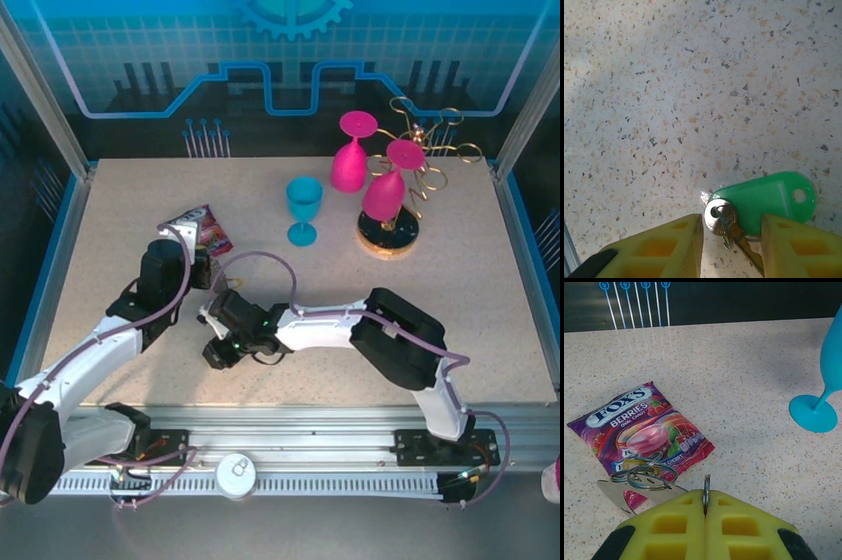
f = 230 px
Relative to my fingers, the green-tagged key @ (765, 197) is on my right.
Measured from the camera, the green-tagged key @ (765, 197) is 0.097 m away.
